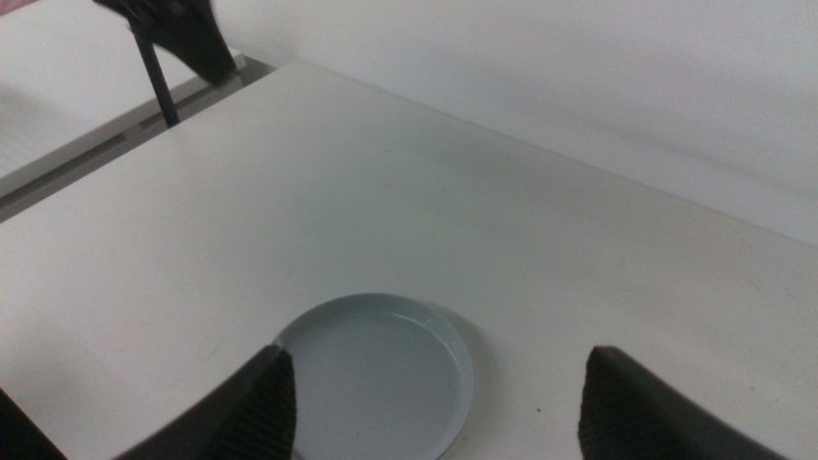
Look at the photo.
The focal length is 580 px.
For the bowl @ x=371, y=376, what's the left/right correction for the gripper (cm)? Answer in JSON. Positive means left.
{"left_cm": 3.8}
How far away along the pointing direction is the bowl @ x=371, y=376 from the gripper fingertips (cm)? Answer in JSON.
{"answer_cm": 32.8}
